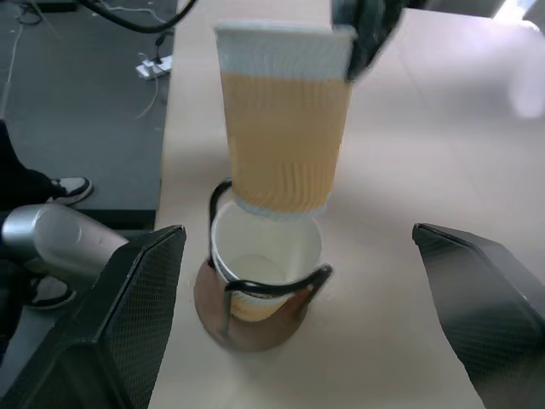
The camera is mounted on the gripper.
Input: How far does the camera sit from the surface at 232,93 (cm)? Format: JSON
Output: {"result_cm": 15.7}
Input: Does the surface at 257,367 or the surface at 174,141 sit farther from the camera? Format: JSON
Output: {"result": "surface at 174,141"}
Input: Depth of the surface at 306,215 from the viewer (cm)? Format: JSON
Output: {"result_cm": 18.7}
